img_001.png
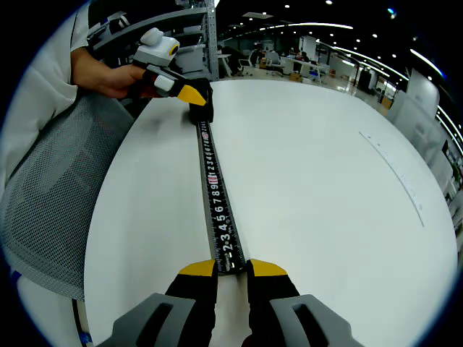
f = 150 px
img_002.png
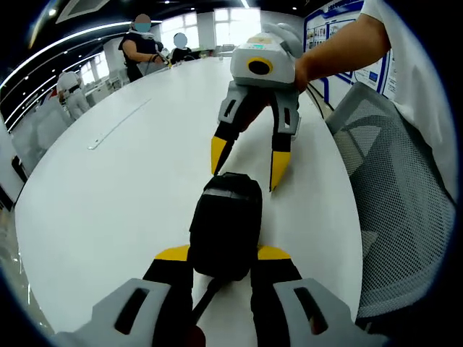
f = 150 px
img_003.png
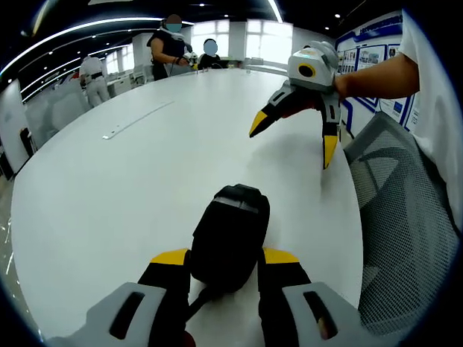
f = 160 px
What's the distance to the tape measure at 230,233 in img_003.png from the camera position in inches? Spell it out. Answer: Four inches
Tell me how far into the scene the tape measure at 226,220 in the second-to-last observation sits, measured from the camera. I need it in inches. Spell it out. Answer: Three inches
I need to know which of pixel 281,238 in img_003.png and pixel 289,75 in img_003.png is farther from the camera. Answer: Pixel 289,75 in img_003.png
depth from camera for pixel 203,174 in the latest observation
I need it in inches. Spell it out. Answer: Ten inches
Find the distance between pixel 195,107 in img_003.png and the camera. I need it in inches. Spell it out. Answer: Nineteen inches
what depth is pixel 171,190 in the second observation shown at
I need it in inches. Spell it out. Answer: Eight inches
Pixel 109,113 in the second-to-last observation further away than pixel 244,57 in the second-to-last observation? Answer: Yep
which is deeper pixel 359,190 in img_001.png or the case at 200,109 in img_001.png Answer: The case at 200,109 in img_001.png
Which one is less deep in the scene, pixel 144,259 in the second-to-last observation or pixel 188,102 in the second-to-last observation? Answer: Pixel 144,259 in the second-to-last observation
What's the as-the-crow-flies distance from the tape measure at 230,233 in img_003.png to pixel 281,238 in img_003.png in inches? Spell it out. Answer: Four inches
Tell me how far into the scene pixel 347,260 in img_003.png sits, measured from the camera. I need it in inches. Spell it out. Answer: Five inches
